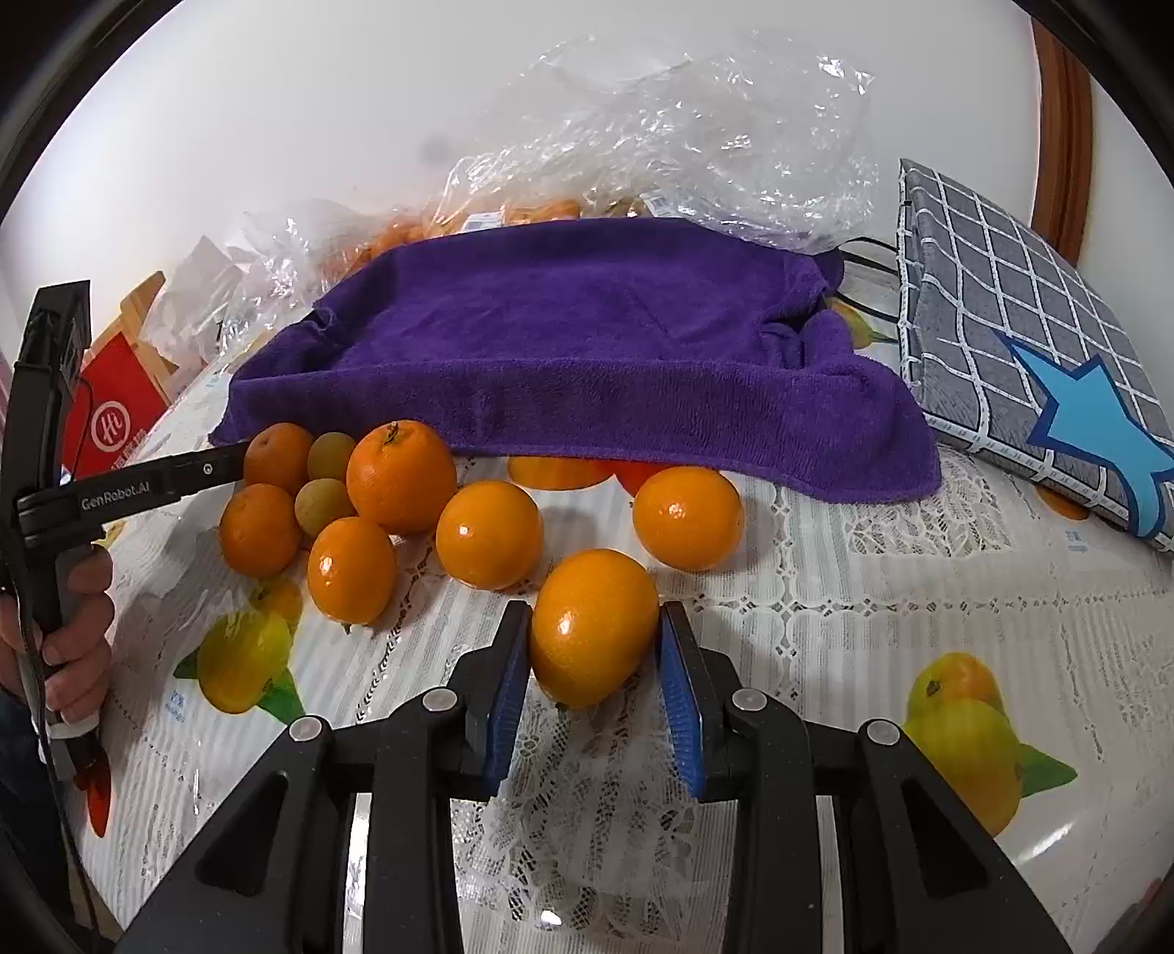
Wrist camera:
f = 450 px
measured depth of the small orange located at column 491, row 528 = 5.1 inches.
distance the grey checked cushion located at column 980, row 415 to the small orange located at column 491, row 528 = 7.9 inches.
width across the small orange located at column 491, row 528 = 1.3 inches.
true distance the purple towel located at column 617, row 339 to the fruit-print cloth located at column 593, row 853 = 8.6 inches.
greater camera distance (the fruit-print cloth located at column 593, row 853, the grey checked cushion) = The grey checked cushion.
